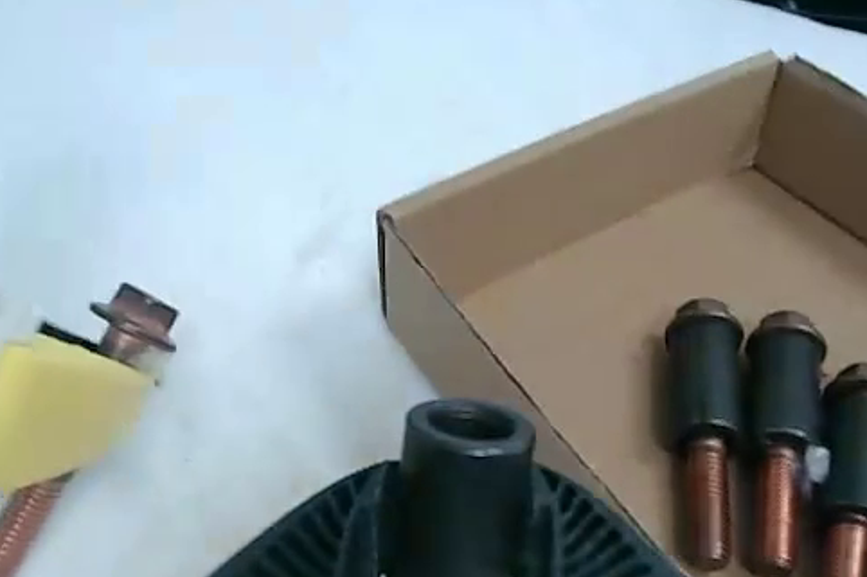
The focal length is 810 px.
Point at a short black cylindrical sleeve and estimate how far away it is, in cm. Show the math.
Location: (461, 550)
Endpoints: (381, 518), (520, 548)
Apparent size = sqrt((520 - 381)**2 + (548 - 518)**2) = 142 px
Physical size ~ 2.1 cm
Distance from the camera = focal length * physical size / apparent size = 810 * 2.1 / 142 = 12.0 cm
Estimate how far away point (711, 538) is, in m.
0.19
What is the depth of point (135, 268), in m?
0.25
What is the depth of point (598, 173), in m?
0.25
